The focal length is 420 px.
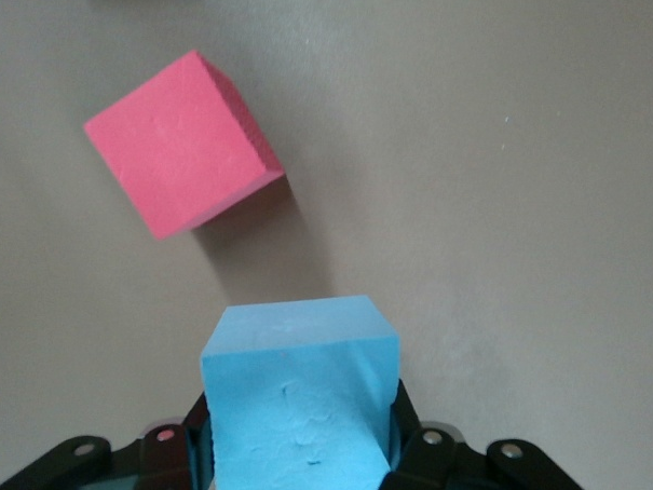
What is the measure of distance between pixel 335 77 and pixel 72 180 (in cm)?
16.7

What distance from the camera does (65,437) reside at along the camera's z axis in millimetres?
281

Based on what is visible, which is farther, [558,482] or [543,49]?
[543,49]

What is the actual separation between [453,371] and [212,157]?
19.2cm

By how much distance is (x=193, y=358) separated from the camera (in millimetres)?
267

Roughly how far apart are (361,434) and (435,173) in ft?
0.524

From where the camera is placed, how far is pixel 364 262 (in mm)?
252

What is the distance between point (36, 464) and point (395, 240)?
19.4 centimetres

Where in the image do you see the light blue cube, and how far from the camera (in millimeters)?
[301, 407], 126 millimeters

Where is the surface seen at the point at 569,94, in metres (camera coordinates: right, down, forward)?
(0.136, -0.084, 0.231)

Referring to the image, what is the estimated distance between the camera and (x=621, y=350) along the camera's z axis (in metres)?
0.254

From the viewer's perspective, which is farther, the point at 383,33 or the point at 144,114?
the point at 383,33

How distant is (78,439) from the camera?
10.7 centimetres

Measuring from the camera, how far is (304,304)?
0.178 meters

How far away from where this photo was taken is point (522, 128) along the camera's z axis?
23.5 centimetres

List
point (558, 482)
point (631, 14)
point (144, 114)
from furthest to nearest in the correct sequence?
1. point (631, 14)
2. point (144, 114)
3. point (558, 482)

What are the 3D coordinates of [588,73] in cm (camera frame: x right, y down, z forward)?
(14.5, -9.5, 22.9)

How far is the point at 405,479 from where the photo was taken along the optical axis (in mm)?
88
